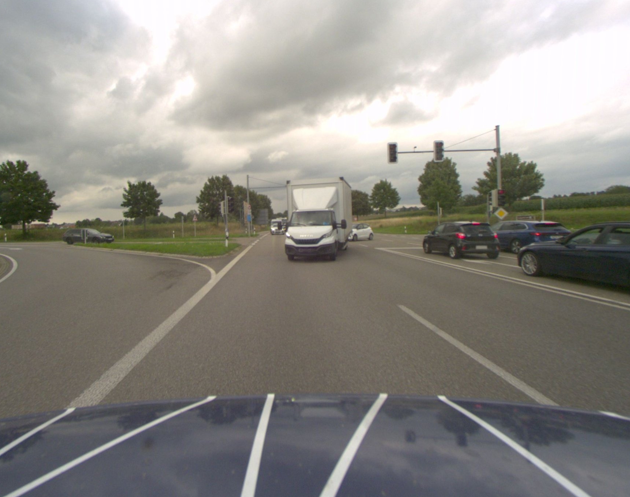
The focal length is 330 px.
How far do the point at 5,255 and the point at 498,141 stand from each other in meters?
31.7

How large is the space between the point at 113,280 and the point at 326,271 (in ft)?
22.7

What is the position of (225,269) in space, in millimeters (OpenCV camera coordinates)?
(-3354, 771, 11950)

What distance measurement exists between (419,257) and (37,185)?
1948 inches

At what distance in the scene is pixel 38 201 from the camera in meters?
40.1

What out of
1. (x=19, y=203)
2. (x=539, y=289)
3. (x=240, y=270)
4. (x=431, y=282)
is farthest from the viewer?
(x=19, y=203)

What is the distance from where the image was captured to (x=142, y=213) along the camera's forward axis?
46533 millimetres

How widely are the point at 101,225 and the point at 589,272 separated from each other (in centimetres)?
5390

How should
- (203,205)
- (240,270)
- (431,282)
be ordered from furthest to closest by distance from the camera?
(203,205)
(240,270)
(431,282)

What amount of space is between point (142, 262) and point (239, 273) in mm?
6713

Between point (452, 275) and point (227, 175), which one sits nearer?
point (452, 275)

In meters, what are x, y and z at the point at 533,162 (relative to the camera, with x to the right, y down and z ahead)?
(30.97, -12.61, 52.09)

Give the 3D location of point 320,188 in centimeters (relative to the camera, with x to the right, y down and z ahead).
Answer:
(15, -282, 1559)

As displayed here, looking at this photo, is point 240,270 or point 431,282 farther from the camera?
point 240,270

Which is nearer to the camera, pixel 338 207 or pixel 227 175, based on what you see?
pixel 338 207

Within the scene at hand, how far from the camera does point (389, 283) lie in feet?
31.0

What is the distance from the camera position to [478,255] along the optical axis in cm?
1375

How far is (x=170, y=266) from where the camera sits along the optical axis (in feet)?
43.1

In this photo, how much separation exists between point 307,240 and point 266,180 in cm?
2709

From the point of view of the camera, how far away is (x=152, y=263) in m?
14.1

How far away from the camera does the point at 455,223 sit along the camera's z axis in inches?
1819

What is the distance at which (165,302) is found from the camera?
23.2 feet

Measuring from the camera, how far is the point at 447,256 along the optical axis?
635 inches
